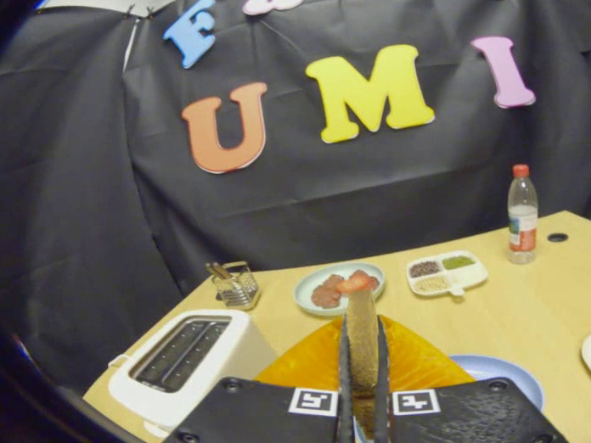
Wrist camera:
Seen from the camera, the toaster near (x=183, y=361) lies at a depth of 8.5 in.
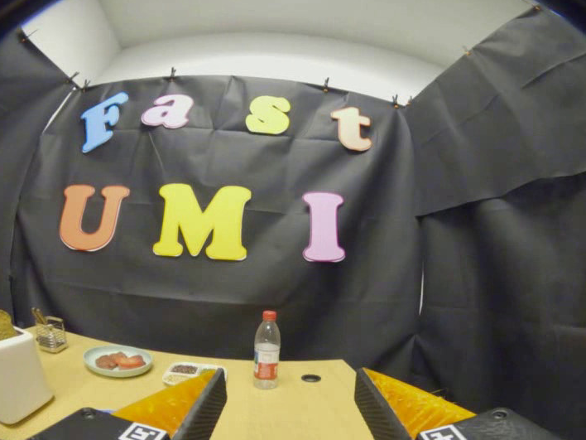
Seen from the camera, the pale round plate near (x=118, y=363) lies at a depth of 19.6 in.
